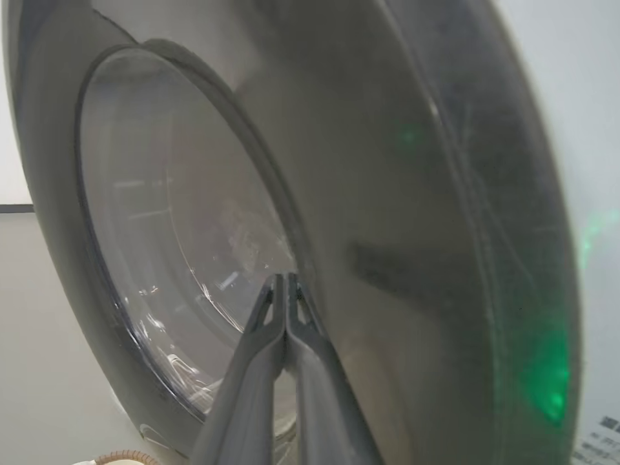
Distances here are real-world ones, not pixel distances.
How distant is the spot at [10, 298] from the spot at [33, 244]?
34 cm.
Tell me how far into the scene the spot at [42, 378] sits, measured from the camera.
60 cm.
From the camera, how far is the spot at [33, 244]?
106 cm.
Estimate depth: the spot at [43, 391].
58 cm.
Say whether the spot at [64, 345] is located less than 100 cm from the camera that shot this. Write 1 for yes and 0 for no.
1
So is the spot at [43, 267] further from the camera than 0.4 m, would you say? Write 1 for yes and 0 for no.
1
